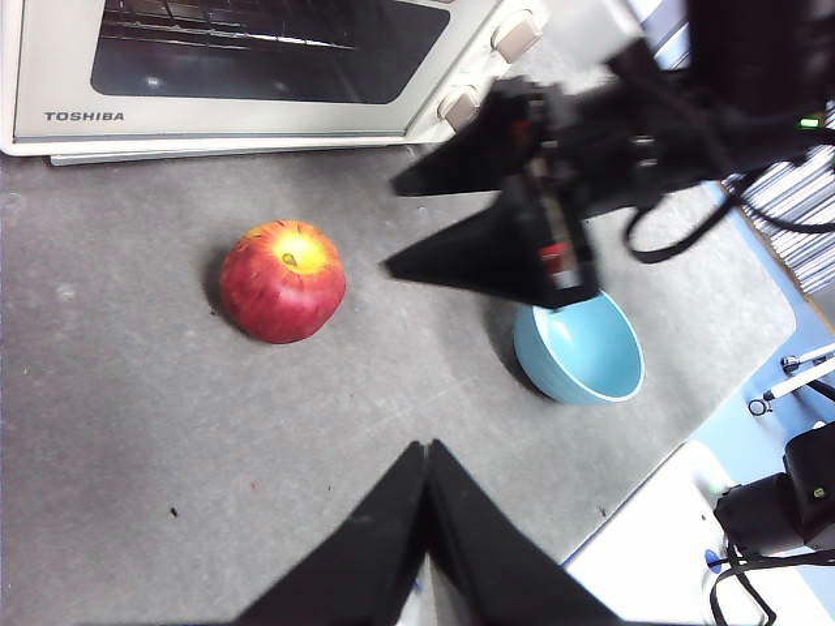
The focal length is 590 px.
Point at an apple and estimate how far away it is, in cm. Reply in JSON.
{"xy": [282, 277], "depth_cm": 34.0}
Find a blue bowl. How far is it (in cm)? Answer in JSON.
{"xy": [578, 351], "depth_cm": 54.0}
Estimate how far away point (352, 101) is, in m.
0.44
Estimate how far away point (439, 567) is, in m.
0.10
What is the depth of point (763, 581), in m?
0.54
